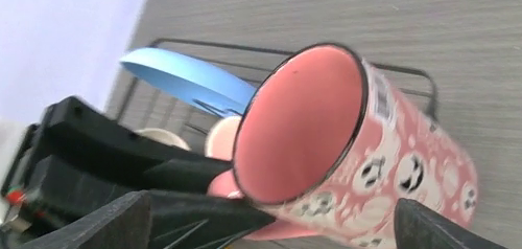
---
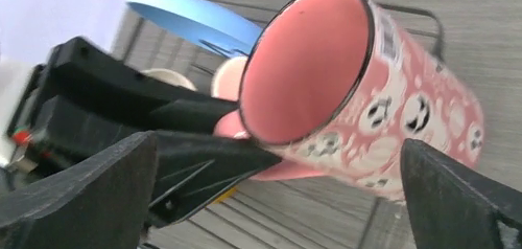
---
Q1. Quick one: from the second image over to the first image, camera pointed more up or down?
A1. up

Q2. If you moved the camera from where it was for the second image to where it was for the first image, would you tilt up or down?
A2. up

